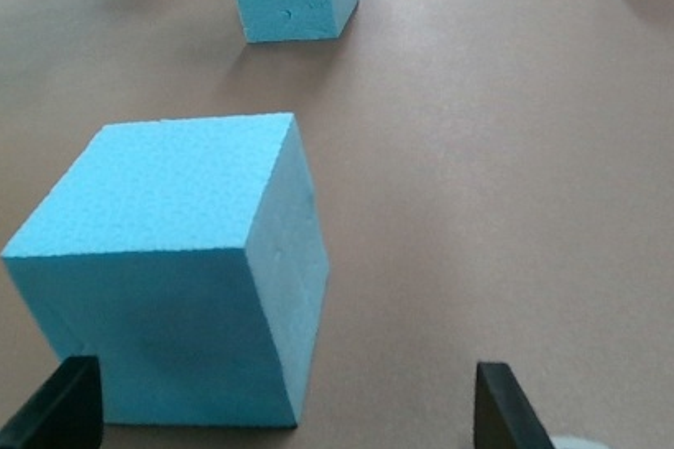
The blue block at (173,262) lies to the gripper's left.
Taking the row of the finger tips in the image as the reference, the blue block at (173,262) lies above it.
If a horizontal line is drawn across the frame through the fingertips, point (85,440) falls below it.
